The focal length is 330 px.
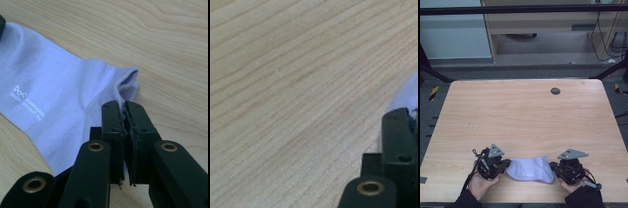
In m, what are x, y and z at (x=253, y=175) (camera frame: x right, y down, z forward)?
(-0.022, 0.027, 0.130)

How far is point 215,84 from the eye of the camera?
0.150m

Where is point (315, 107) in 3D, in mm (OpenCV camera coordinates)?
(1, 1, 142)

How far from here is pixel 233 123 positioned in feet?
0.462

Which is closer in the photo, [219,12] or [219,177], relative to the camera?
[219,177]

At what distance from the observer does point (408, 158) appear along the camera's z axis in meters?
0.078

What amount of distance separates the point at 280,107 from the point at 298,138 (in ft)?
0.054

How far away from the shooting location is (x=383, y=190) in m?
0.069

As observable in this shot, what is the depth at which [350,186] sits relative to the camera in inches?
2.86

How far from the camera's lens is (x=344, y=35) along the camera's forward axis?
0.157 meters

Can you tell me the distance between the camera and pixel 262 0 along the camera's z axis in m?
0.169

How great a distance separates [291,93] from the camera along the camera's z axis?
0.145 m

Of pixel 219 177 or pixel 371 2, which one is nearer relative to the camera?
pixel 219 177

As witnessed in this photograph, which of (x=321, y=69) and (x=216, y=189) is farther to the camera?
(x=321, y=69)

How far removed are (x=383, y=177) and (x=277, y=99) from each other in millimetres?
77

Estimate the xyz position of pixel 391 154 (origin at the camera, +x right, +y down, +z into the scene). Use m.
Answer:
(0.019, 0.012, 0.080)

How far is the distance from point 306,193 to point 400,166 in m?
0.059

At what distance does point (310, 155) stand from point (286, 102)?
26 millimetres

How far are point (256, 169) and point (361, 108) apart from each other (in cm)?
4.8

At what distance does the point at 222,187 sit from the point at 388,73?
0.268 feet

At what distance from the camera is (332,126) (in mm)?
137
